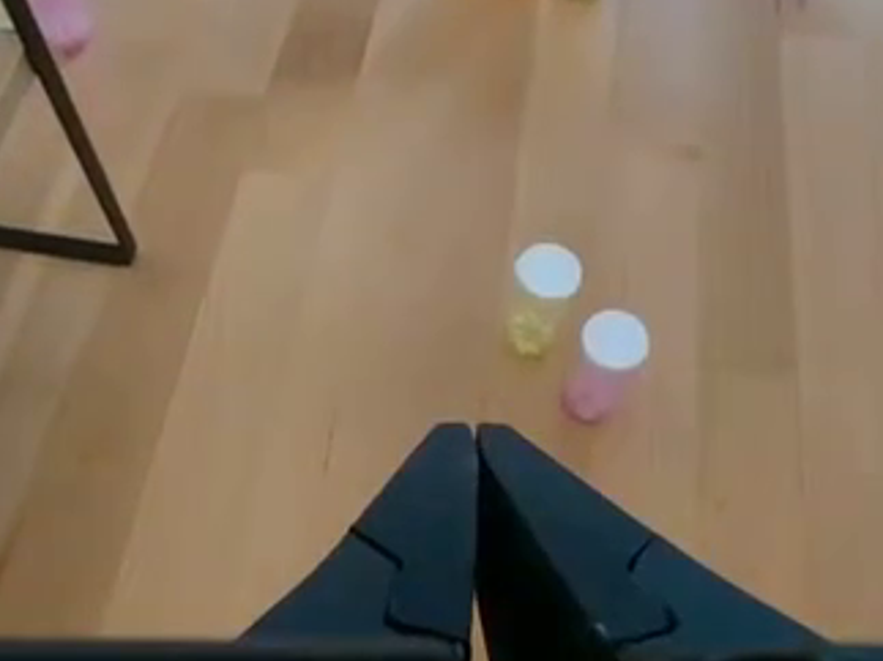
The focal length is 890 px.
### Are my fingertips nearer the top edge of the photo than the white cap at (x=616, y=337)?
No

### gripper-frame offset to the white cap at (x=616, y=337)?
Right: 78 millimetres; down: 71 millimetres; forward: 228 millimetres

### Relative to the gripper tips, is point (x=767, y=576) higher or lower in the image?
Lower

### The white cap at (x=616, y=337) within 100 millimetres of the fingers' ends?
No

